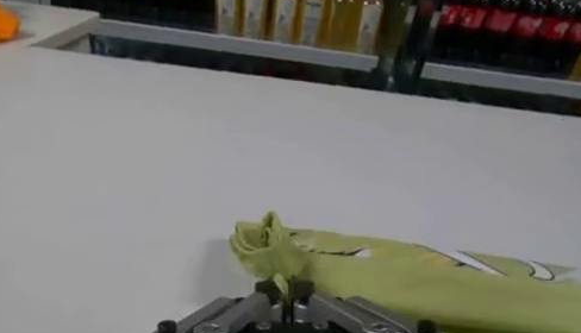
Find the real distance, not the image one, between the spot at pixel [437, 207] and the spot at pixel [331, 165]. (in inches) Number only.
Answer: 3.9
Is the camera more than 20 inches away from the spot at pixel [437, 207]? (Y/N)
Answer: N
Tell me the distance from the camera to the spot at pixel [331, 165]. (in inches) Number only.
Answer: 14.8
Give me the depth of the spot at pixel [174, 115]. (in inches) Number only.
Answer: 16.3
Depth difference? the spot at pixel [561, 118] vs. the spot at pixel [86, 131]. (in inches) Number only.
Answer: 9.9
